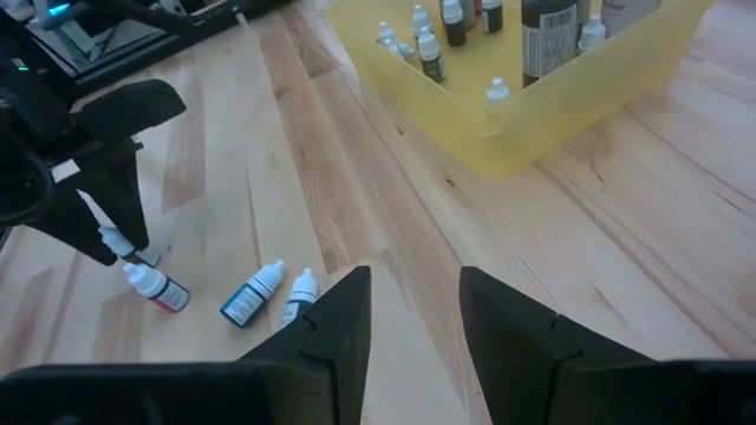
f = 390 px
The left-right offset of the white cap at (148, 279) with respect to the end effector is 0.160 m left.
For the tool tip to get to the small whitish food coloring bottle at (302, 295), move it 0.056 m left, 0.069 m down and 0.099 m forward.
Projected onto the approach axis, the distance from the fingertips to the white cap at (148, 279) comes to 0.120 m.
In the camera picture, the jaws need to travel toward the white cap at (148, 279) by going down.
